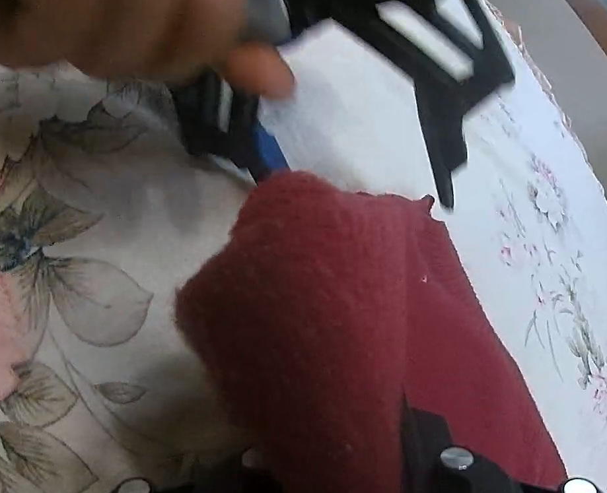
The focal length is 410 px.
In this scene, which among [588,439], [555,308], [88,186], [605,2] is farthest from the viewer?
[605,2]

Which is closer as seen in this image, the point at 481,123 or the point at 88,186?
the point at 88,186

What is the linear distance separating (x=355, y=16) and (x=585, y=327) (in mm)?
495

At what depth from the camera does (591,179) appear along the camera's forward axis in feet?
2.671

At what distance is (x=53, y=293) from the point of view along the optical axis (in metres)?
0.107

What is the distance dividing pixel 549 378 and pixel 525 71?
0.789 metres

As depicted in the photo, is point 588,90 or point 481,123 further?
point 588,90

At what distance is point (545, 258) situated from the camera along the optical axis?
43.3 centimetres

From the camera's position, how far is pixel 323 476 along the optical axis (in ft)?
0.226

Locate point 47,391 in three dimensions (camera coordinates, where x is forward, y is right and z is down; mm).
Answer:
(95, -75, 39)

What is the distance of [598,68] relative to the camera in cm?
124.6

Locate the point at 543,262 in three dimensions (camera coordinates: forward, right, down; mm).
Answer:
(421, 280, 14)

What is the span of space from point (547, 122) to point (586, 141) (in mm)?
919

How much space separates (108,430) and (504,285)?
32.4cm

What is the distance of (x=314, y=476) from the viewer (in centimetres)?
6.9

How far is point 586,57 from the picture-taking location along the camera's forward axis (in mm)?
1268

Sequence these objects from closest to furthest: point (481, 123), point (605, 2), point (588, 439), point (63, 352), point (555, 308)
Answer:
point (63, 352), point (588, 439), point (555, 308), point (481, 123), point (605, 2)

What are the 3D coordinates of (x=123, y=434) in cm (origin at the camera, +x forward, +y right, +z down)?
(10.3, -5.5, 5.3)

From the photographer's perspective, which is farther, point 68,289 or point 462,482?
point 68,289

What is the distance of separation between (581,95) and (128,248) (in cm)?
181.3

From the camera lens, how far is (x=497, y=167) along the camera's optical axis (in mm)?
443

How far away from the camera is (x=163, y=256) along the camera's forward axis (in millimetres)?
135

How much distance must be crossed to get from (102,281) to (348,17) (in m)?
0.129
